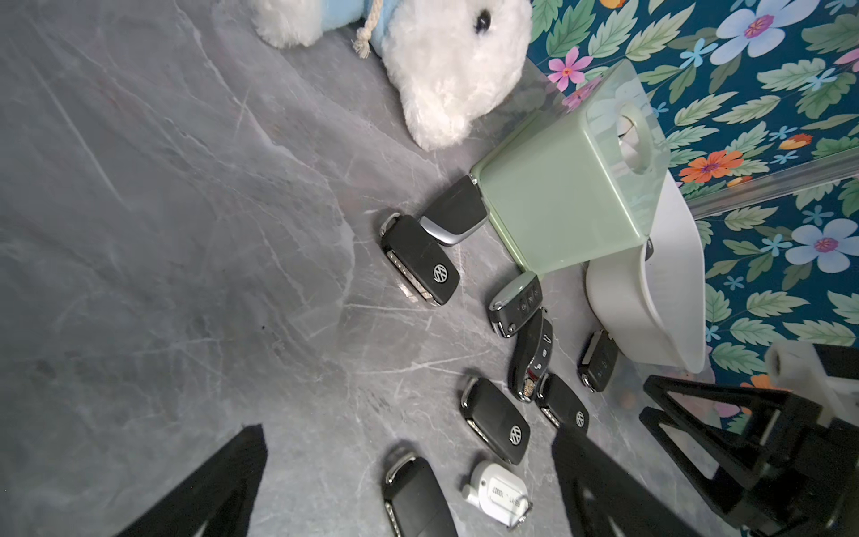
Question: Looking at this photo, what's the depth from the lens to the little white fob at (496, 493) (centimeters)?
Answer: 20.7 cm.

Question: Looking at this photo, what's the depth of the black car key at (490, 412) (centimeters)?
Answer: 21.4 cm.

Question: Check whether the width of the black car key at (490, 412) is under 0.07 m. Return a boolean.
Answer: True

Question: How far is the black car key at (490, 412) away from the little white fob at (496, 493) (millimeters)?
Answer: 49 mm.

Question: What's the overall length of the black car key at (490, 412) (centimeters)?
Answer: 6.7 cm.

